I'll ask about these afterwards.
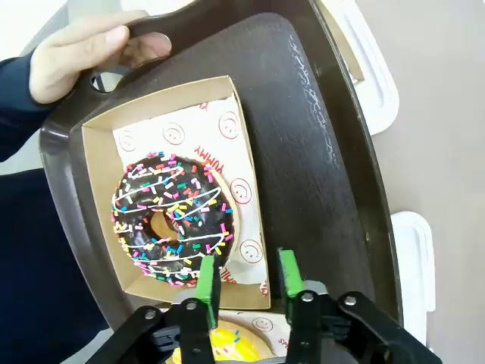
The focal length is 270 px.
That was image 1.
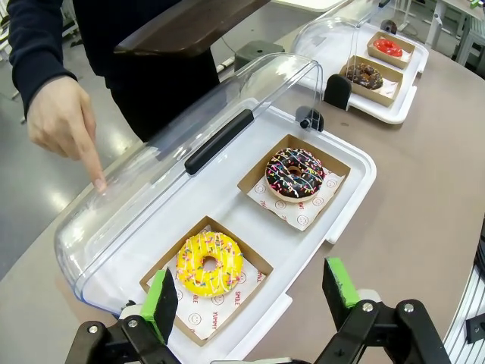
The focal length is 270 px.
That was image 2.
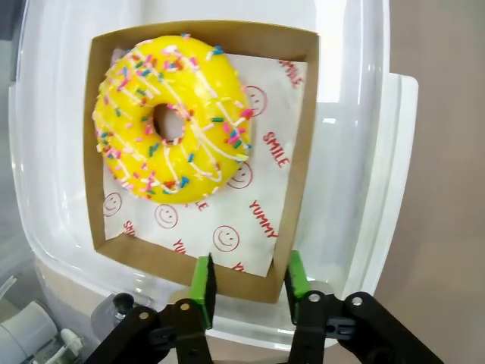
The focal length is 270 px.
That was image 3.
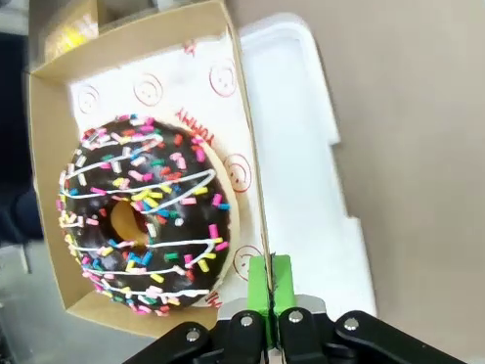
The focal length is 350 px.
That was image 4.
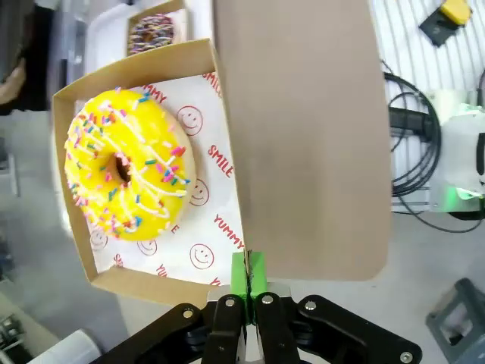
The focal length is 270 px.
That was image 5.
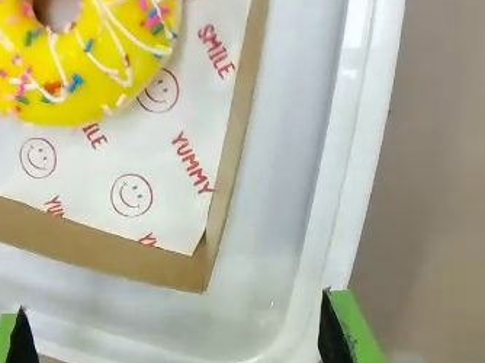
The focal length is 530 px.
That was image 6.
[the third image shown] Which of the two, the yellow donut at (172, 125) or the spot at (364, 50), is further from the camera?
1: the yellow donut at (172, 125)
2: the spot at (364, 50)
1: the yellow donut at (172, 125)
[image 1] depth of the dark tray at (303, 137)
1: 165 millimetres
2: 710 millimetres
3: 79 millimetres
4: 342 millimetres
1: 165 millimetres
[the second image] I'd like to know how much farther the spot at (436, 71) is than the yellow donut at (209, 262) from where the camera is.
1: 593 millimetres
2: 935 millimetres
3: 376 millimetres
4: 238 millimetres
4: 238 millimetres
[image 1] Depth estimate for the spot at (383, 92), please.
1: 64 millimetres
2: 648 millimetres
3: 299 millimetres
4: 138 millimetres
3: 299 millimetres
